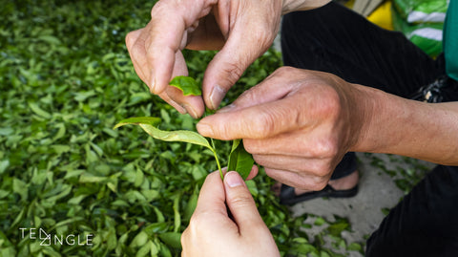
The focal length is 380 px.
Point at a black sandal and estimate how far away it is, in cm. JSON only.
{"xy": [324, 192], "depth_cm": 70.3}
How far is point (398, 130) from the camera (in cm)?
40.2
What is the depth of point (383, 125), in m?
0.395
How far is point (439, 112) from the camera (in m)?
0.414
